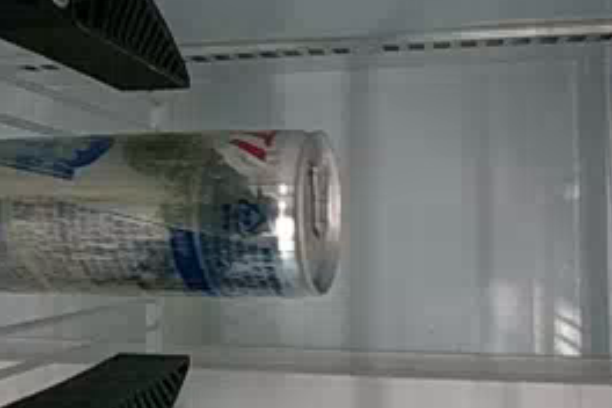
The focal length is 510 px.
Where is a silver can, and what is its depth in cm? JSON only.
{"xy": [158, 214], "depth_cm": 14.0}
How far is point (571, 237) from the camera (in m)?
0.290
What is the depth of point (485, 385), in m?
0.285
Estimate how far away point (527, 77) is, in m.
0.289
